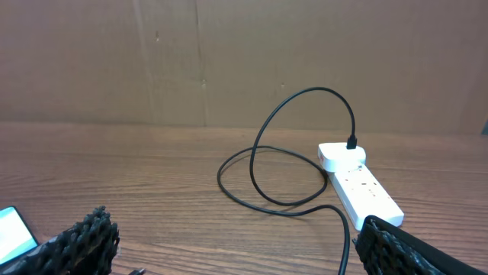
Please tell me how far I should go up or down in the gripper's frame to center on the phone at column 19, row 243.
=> down by 17.8 cm
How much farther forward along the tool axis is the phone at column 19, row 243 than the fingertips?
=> roughly 15.1 cm
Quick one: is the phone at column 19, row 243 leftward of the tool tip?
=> yes
